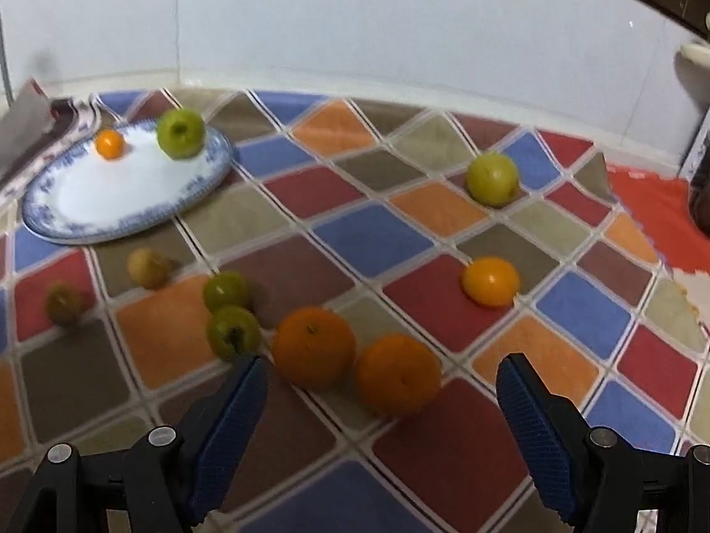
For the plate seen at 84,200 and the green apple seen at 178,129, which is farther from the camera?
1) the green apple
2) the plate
1)
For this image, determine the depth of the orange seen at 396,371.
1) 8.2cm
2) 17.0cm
2)
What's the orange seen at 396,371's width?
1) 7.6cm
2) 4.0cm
2)
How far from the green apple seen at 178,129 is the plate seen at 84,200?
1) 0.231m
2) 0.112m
2)
